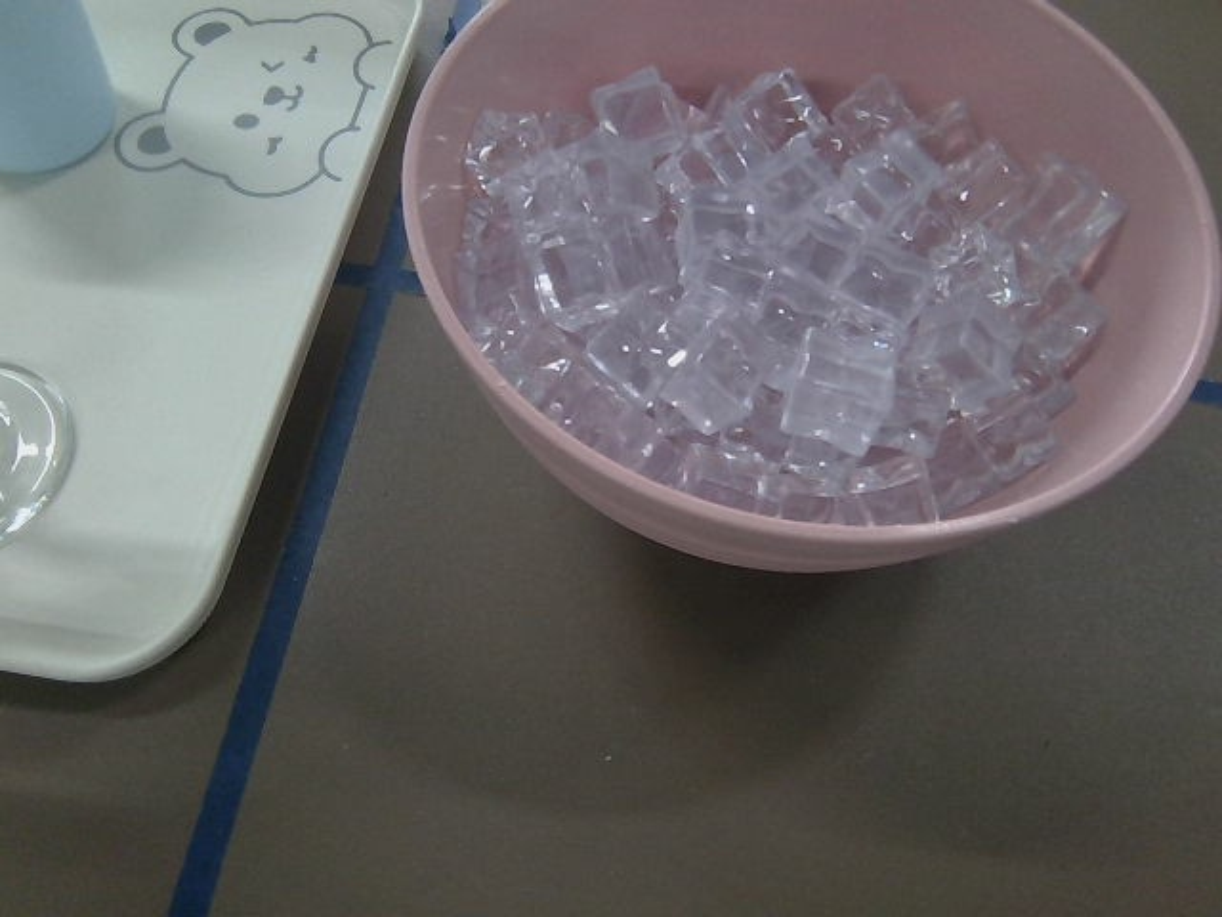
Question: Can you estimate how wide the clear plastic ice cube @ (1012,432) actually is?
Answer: I'd say 2.0 cm.

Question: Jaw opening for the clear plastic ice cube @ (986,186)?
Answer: 2.4 cm, roughly.

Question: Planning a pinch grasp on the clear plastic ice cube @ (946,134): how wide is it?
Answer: 1.8 cm wide.

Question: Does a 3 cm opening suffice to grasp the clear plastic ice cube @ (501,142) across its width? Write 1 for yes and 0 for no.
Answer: 1

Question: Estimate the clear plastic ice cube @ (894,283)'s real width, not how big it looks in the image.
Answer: I'd put it at 2.3 cm.

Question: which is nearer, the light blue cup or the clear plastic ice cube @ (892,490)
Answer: Going with the clear plastic ice cube.

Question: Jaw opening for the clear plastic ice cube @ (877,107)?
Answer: About 2.4 cm.

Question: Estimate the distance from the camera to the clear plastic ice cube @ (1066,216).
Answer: Approximately 25.5 cm.

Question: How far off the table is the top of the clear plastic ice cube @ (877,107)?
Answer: It reaches 6.6 cm.

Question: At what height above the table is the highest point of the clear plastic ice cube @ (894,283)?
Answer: Its top is 6.0 cm up.

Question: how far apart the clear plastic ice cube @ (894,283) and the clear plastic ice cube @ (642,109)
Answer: My estimate is 9.2 cm.

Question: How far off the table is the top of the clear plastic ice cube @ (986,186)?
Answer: It reaches 6.5 cm.

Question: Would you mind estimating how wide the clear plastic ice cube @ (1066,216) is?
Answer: roughly 2.5 cm

